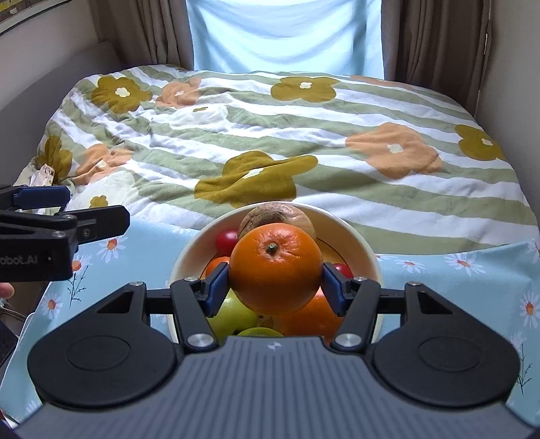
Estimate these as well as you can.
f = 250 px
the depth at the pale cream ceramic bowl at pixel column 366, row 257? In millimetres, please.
Roughly 222 millimetres.
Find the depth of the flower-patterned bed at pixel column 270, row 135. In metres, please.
Roughly 0.742 metres.
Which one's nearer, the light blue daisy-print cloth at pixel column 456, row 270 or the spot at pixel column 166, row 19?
The light blue daisy-print cloth at pixel column 456, row 270.
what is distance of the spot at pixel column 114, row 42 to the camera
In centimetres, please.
Roughly 108.8 centimetres.
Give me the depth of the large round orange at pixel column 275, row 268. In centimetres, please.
Roughly 11.5 centimetres.
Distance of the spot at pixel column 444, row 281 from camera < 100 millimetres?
No.
